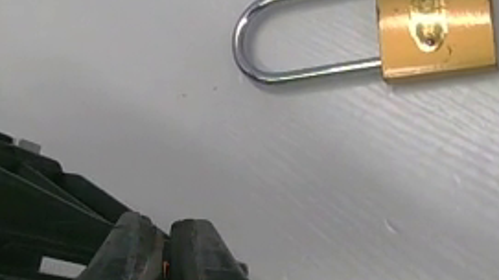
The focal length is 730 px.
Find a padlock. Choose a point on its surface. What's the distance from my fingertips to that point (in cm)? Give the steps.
Where the fingertips would meet: pixel (167, 231), depth ≈ 14.9 cm
Padlock: pixel (435, 26), depth ≈ 29.3 cm
Forward = object depth - fingertip depth = 29.3 - 14.9 = 14.4 cm
Right of the fingertips ≈ 10.6 cm
Down from the fingertips ≈ -6.5 cm
Straight-line distance = √(forward² + right² + down²) = √(14.4² + 10.6² + (-6.5)²) = 19.0 cm
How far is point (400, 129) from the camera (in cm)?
30.6
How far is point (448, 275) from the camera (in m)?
0.286
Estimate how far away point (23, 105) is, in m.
0.410
